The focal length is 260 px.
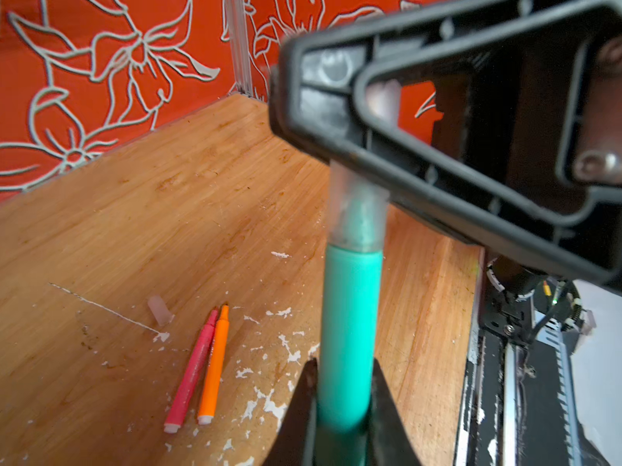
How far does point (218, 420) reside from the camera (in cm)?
28.8

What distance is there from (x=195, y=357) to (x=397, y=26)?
0.347 meters

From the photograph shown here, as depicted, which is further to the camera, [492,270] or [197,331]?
[492,270]

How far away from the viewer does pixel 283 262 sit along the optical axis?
412 mm

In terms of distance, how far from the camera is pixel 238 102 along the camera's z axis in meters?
0.728

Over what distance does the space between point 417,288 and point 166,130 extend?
613 mm

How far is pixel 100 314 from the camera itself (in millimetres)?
354

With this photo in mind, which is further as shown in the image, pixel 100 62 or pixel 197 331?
pixel 100 62

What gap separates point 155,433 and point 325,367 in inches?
11.81

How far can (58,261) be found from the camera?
0.397 m

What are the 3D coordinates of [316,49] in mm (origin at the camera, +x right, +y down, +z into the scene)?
(1, -30, 45)

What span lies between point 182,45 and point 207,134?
203mm

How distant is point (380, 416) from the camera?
0.215ft

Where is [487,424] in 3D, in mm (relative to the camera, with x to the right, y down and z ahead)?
(204, 205, 289)

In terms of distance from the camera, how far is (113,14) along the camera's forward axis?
49.8cm

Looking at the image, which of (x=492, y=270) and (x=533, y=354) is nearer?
(x=533, y=354)

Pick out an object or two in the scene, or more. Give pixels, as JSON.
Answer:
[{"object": "green pen", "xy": [349, 335]}, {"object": "loose clear cap", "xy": [159, 310]}, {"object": "clear pen cap", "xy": [355, 210]}]

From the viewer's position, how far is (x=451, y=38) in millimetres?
48
